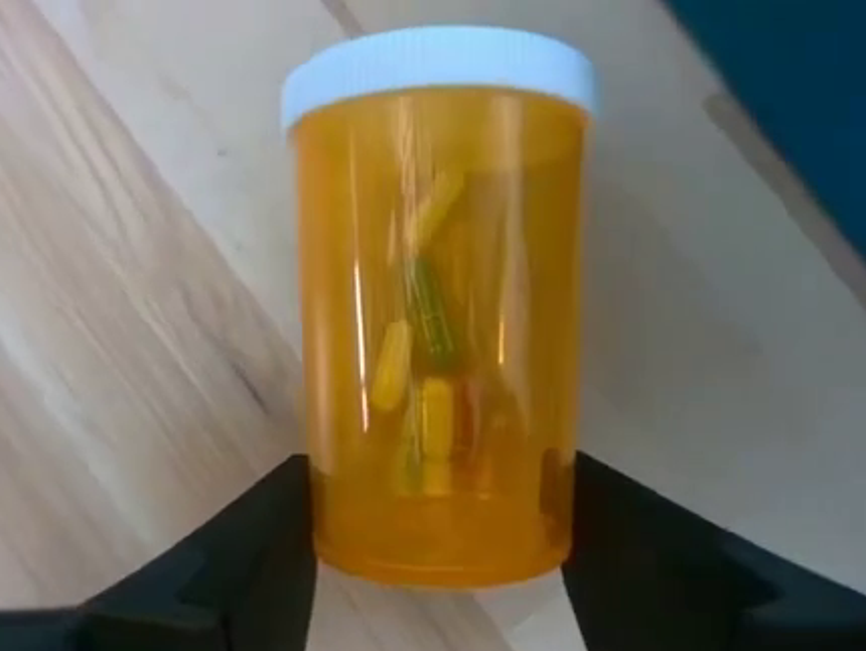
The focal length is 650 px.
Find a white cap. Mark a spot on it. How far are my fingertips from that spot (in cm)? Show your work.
Where the fingertips would meet: at (433, 483), depth ≈ 11.0 cm
White cap: at (431, 57), depth ≈ 7.8 cm
Ahead = object depth − fingertip depth = 7.8 − 11.0 = -3.2 cm
Right of the fingertips ≈ -0.3 cm
Down from the fingertips ≈ -5.7 cm
Distance = √(ahead² + right² + down²) = √((-3.2)² + (-0.3)² + (-5.7)²) = 6.5 cm
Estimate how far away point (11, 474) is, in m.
0.13
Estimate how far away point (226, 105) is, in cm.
12.6
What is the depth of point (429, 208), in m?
0.08
